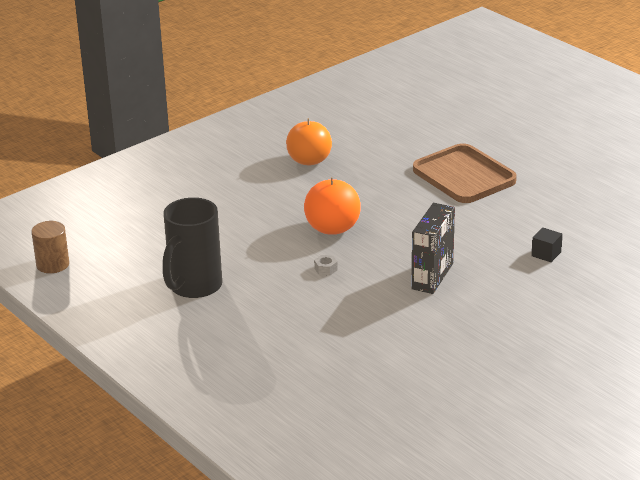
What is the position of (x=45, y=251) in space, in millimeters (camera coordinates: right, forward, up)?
(-346, 1983, -14)

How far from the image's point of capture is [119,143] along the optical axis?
340.3 cm

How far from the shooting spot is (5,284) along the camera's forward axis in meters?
1.983

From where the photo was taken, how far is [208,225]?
6.240 ft

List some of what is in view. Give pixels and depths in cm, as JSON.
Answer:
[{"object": "box", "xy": [432, 248], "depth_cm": 190.8}, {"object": "mug", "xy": [192, 248], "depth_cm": 190.9}]

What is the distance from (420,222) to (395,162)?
30.8 centimetres

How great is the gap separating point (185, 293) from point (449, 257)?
1.094 feet

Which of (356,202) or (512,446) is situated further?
(356,202)

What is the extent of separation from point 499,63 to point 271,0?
5.819ft

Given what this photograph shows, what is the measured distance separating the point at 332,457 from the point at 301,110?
0.791 meters

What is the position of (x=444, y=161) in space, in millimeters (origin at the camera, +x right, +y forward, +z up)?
(175, 2213, 110)

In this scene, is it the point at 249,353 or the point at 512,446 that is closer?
the point at 512,446

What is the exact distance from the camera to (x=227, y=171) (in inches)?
86.94

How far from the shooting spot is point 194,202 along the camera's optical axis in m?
1.947

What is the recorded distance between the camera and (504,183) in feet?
7.041

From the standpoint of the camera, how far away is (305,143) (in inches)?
85.80

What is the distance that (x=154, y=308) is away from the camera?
193.2 centimetres

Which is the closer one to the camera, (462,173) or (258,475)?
(258,475)
